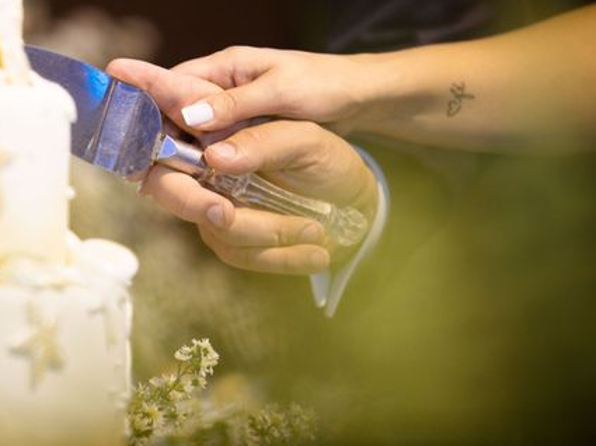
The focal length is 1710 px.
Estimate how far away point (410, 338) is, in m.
1.224
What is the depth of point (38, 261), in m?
0.885
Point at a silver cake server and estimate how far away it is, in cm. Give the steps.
Pixel: (146, 143)
Opposite edges: (25, 51), (356, 241)
Size in pixels = sqrt((356 - 25)^2 + (241 - 51)^2) = 382 px
True size: about 22.5 cm
Depth = focal length * true size / size in pixels = 1710 * 22.5 / 382 = 100.7 cm
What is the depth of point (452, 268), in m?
1.191
